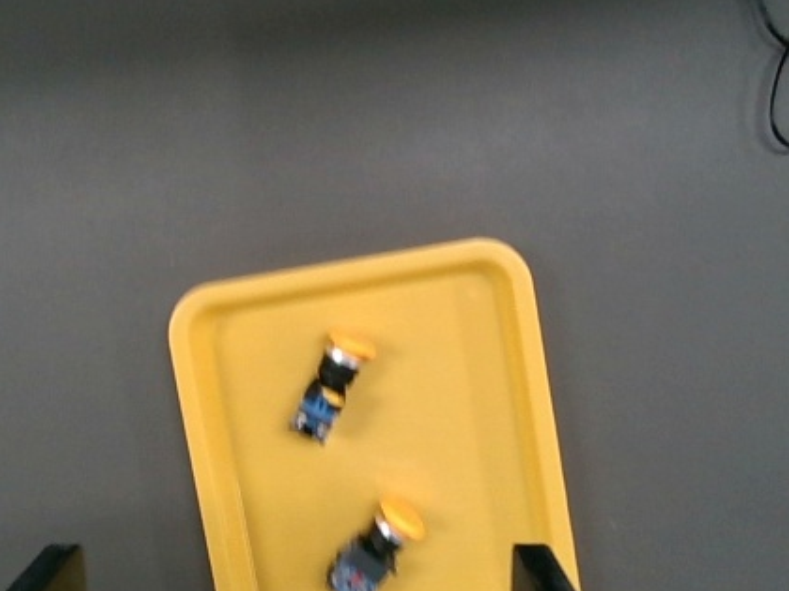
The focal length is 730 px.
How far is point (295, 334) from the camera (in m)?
0.55
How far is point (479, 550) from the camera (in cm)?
55.7
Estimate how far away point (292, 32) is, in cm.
53.9
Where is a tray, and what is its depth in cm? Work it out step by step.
Location: (446, 428)
Edge pixels: (201, 513), (559, 455)
Size in the image = √((559 − 201)² + (513 − 455)²) = 363 px
Real size ≈ 26.6 cm
Depth = focal length × real size ÷ size in the image = 730 × 26.6 ÷ 363 = 53.5 cm
